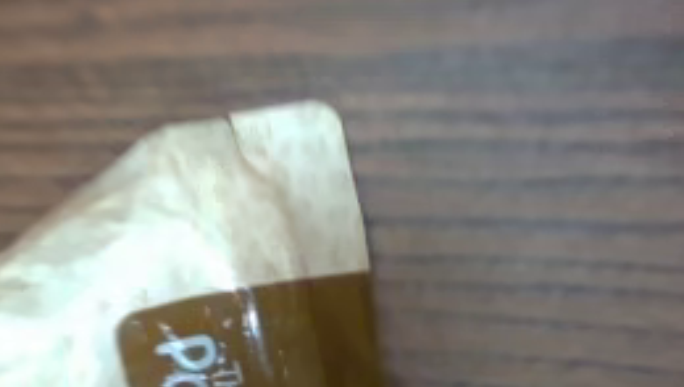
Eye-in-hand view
How far is the spot at [77, 190] from me, looking through this camera?
a) 13.2 cm
b) 22.6 cm
b)
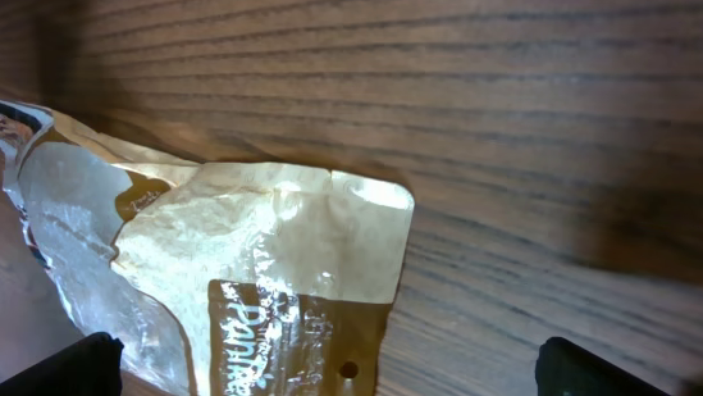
How far is the spot at [345, 14] from me, looking through this camera?
a) 4.3 cm
b) 21.1 cm
c) 12.4 cm
d) 7.3 cm
c)
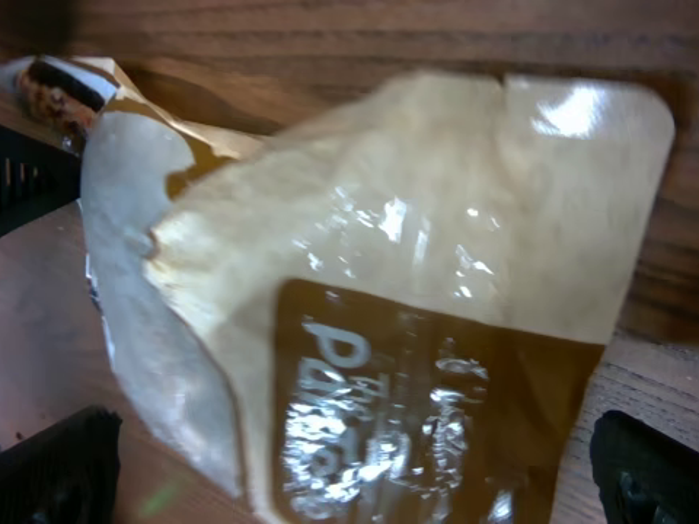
How far is the spot at [688, 86] from me, looking through this camera?
a) 8.5 cm
b) 5.2 cm
a)
